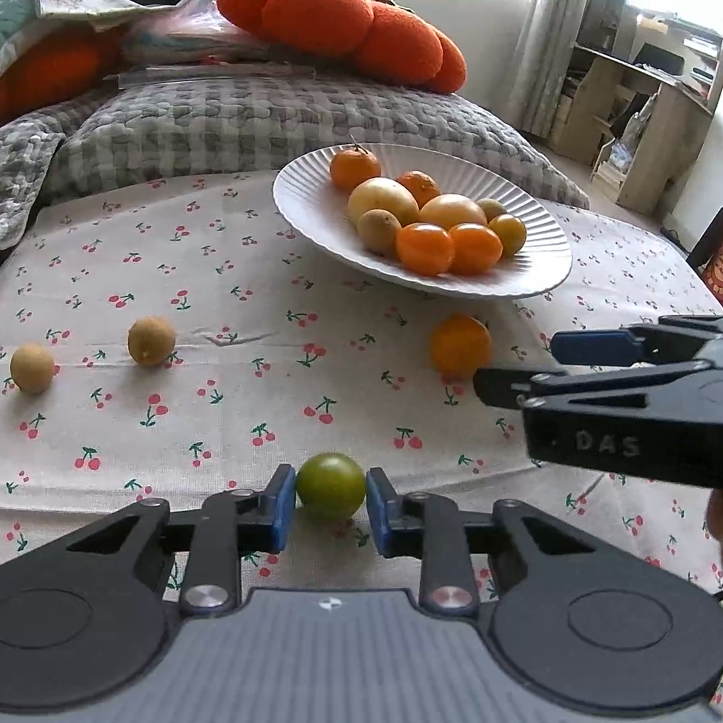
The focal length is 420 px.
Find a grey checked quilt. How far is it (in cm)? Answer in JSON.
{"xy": [209, 128], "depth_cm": 31.8}
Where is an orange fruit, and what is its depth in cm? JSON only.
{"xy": [460, 346], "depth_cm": 20.9}
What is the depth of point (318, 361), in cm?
22.0
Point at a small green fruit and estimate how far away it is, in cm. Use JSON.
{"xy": [331, 484], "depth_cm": 14.3}
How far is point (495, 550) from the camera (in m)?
0.09
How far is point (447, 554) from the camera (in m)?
0.07
